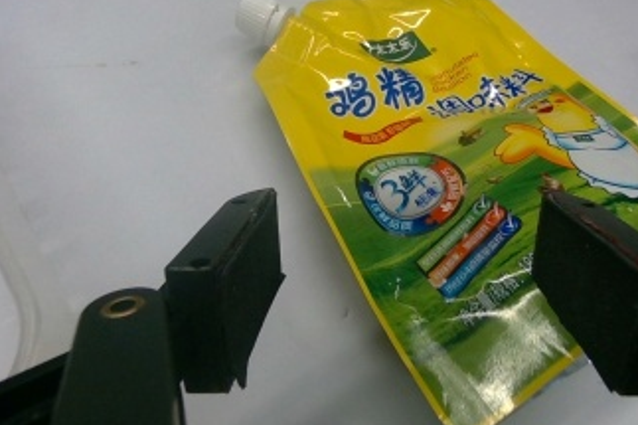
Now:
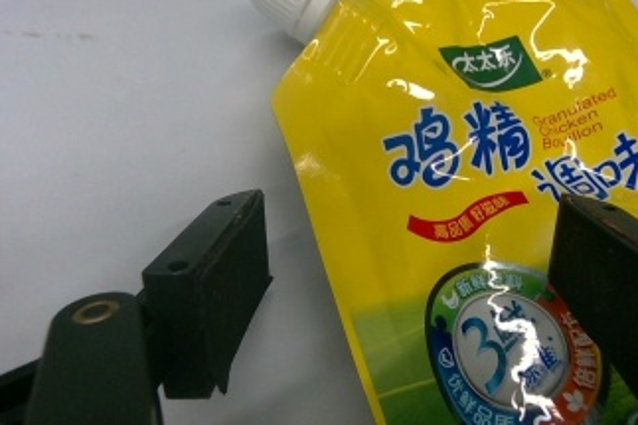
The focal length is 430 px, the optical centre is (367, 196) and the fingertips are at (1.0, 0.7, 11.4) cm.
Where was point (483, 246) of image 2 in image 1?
[394, 146]
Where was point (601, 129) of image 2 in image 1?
[470, 76]
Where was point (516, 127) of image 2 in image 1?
[412, 81]
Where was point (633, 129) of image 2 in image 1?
[491, 74]
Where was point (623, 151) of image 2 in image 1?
[485, 87]
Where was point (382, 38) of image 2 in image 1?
[318, 37]
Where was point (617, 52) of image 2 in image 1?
[481, 33]
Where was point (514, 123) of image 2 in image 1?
[411, 78]
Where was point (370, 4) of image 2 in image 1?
[309, 19]
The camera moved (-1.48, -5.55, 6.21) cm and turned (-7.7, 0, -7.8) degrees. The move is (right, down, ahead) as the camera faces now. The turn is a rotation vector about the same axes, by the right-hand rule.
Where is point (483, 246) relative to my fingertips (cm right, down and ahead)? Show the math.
Match in image 1: (394, 146)
Lens distortion: small
With the camera's turn undone = (394, 146) rotated by (7.7, 0, 7.8) degrees = (405, 91)
Shift in y = 91 − 246 = -155 px
Pixels from centre = 91 − 196 = -105 px
Depth = (focal length × move down − pixels from centre × move ahead) ÷ shift = (430 × (-5.55) − (-105) × 6.21) ÷ (-155) = (-2386.5 − (-652.05)) ÷ (-155) = -1734.45 ÷ (-155) = 11.2 cm
Right of the camera = (x − centre x) × depth ÷ focal length = (483 − 367) × 11.2 ÷ 430 = 3.0 cm
Down from the camera = (y − centre y) × depth ÷ focal length = (246 − 196) × 11.2 ÷ 430 = 1.3 cm
Offset = (right, down, depth) − fingertips = (3.0, 1.3, 11.2) − (1.0, 0.7, 11.4) = (2.0, 0.6, -0.2) cm
Is that point where the fingertips would close? maybe
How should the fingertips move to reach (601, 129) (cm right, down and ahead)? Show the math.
Match in image 1: (470, 76)
Lens distortion: small
With the camera's turn undone = (470, 76) rotated by (7.7, 0, 7.8) degrees = (495, 27)
Shift in x = 495 − 601 = -106 px
Pixels from centre = 495 − 367 = 128 px
Depth = (focal length × move right − pixels from centre × move ahead) ÷ shift = (430 × (-1.48) − 128 × 6.21) ÷ (-106) = (-636.4 − 794.88) ÷ (-106) = -1431.28 ÷ (-106) = 13.5 cm
Right of the camera = (x − centre x) × depth ÷ focal length = (601 − 367) × 13.5 ÷ 430 = 7.3 cm
Down from the camera = (y − centre y) × depth ÷ focal length = (129 − 196) × 13.5 ÷ 430 = -2.1 cm
Offset = (right, down, depth) − fingertips = (7.3, -2.1, 13.5) − (1.0, 0.7, 11.4) = (6.3, -2.8, 2.1) cm
Is that point where the fingertips would close? no
